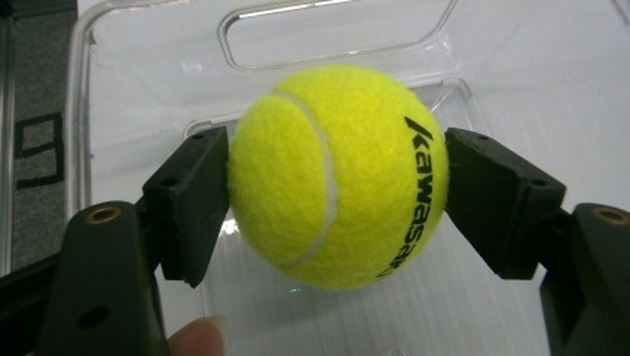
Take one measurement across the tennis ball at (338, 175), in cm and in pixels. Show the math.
True span ≈ 5.6 cm
Opposite edges: (338, 66), (338, 288)
Span in pixels = 288 - 66 = 222 px
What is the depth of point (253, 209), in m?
0.08
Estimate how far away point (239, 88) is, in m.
0.17
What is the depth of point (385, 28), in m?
0.18
